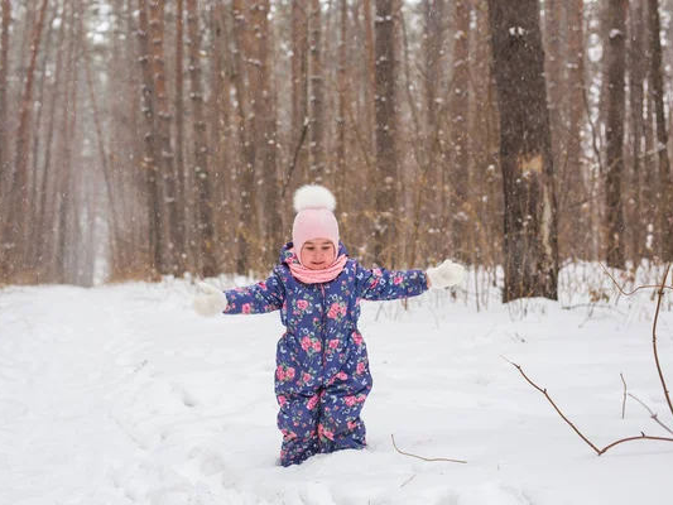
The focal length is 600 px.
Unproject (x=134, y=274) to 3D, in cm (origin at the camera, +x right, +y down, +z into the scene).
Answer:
(-585, 64, 1734)

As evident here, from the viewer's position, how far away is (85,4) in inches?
741

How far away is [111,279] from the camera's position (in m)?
21.5

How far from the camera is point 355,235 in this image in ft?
26.2

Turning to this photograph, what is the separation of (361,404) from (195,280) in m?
9.09

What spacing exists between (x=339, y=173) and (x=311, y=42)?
5754 millimetres

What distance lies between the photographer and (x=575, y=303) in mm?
5555

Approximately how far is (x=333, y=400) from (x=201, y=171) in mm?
10950

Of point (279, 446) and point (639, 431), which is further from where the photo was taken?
point (279, 446)

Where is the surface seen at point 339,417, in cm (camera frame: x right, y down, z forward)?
(1, 69, 255)

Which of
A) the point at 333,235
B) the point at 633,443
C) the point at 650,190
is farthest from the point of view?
the point at 650,190

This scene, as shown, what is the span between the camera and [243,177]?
11.0 meters

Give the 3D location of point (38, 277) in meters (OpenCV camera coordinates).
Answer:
(-10.17, 0.84, 20.35)

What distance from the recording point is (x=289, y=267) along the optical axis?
2.62m

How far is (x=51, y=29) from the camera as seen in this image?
19063mm

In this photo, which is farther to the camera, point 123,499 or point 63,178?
point 63,178

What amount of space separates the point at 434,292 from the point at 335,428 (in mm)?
4344

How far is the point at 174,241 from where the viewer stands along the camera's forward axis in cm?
1398

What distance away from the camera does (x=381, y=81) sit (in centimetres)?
821

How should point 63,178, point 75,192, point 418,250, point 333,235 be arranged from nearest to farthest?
point 333,235 < point 418,250 < point 63,178 < point 75,192

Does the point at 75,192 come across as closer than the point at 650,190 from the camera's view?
No

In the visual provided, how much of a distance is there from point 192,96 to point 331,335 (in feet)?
37.5

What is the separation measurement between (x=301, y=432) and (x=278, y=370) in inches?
10.9
